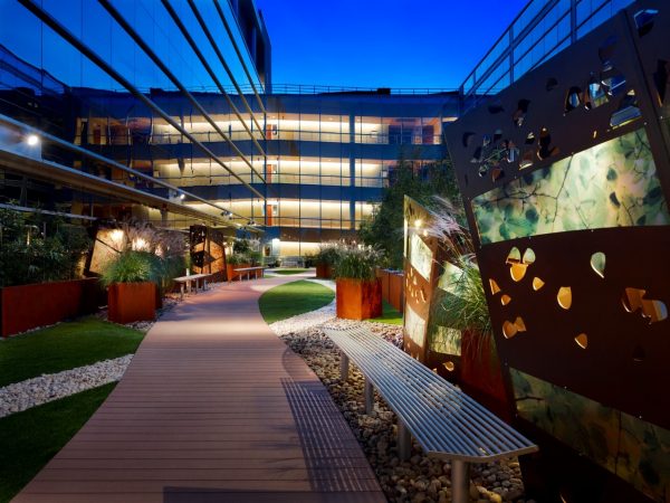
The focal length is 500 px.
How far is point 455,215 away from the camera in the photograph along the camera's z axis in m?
6.24

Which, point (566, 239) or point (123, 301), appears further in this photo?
point (123, 301)

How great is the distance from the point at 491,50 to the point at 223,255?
1675 centimetres

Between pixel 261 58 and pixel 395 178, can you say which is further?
pixel 261 58

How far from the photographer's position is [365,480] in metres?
3.18

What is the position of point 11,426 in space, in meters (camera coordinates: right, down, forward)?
(-2.69, 1.46, 4.14)

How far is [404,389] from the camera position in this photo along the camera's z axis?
3.68 m

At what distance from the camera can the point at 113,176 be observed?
16062 mm

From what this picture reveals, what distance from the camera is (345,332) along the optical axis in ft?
21.1

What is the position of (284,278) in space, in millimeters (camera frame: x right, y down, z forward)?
(-2731, 1470, 26703)

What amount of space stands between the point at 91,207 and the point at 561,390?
16.8 m

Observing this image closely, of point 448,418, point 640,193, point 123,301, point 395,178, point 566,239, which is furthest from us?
point 395,178

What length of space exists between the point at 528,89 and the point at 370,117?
142ft

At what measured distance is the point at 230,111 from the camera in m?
37.4

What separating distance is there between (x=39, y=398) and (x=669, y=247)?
543 centimetres

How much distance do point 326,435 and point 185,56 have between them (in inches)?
767

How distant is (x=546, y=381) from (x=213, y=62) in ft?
76.4

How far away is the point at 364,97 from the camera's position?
1773 inches

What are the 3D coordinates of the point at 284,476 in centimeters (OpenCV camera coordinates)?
(-33, 146, 323)

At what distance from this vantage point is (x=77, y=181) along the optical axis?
14.2 m

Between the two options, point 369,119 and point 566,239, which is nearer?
point 566,239

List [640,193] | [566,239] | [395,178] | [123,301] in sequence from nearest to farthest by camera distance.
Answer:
[640,193]
[566,239]
[123,301]
[395,178]

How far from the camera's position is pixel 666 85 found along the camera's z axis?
1851mm
